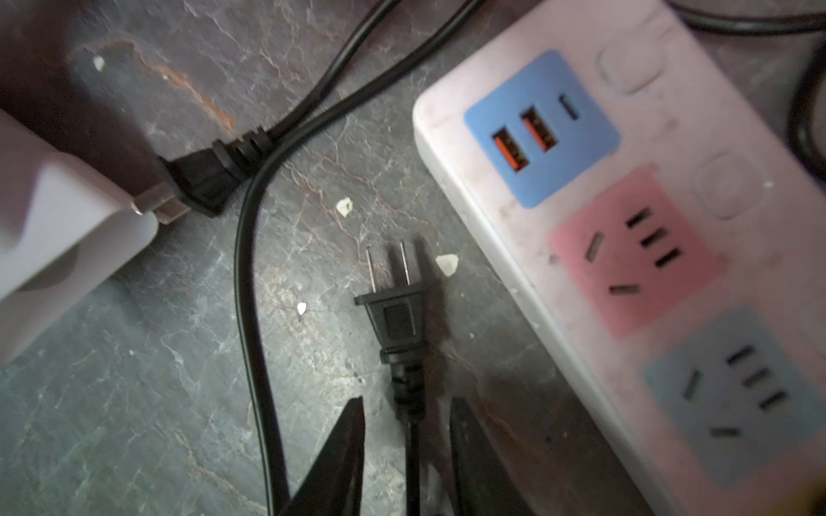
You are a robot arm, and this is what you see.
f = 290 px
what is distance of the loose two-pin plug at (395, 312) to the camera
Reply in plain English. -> 10.0 centimetres or so.
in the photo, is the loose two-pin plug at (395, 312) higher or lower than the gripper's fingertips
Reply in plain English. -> The loose two-pin plug at (395, 312) is higher in the photo.
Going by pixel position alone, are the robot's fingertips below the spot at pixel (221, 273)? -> Yes.
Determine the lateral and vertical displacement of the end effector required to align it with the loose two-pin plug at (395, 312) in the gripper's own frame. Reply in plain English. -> Shift 0.5 centimetres left and 2.6 centimetres up.
